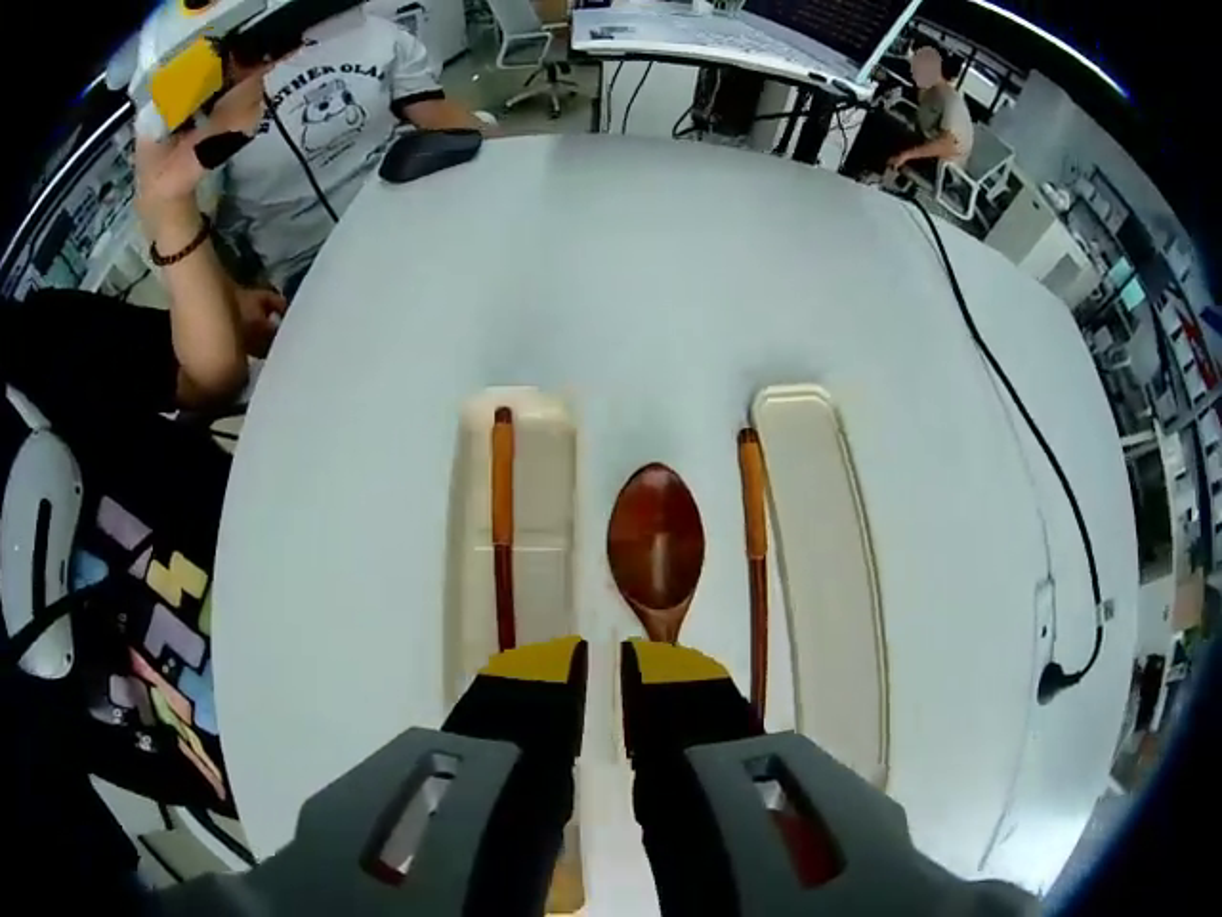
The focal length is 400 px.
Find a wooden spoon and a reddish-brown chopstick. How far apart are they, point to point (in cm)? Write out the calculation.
Wooden spoon: pixel (655, 533), depth ≈ 15.4 cm
Reddish-brown chopstick: pixel (503, 425), depth ≈ 17.4 cm
Gap across the image ≈ 7.8 cm
Depth gap = 17.4 - 15.4 = 2.0 cm
Distance = sqrt(gap across the image^2 + depth gap^2) = sqrt(7.8^2 + 2.0^2) = 8.1 cm
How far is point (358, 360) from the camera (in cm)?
19.6
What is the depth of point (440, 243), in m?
0.23
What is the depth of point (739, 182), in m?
0.28
